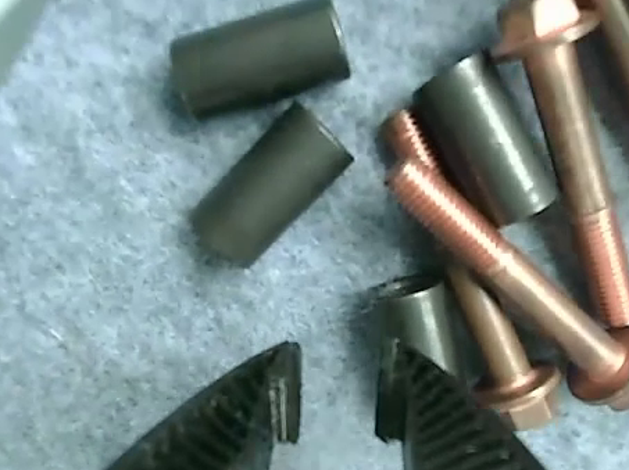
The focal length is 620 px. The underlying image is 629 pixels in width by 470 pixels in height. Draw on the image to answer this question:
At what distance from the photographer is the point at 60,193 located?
0.146 m

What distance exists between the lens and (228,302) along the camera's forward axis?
0.485 feet

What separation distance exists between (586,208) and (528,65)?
0.031m

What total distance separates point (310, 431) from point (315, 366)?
0.055ft

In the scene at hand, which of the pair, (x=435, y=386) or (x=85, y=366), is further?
(x=85, y=366)

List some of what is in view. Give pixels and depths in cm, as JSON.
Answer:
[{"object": "short sleeve", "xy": [429, 318], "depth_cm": 13.3}]

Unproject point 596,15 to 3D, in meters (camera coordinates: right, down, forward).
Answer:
(0.055, -0.043, 0.121)

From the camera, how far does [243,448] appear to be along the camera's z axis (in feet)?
0.316

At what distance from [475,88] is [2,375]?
5.02 inches

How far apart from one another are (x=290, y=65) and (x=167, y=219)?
0.154 feet

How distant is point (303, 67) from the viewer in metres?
0.124

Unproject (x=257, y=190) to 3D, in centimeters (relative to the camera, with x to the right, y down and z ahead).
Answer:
(-1.2, -0.9, 12.8)

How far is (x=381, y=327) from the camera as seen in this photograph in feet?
0.460

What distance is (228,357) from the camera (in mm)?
150

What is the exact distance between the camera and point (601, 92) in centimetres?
13.4

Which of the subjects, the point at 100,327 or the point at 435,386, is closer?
the point at 435,386

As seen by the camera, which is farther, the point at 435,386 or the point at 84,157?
the point at 84,157

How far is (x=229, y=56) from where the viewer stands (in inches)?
4.89
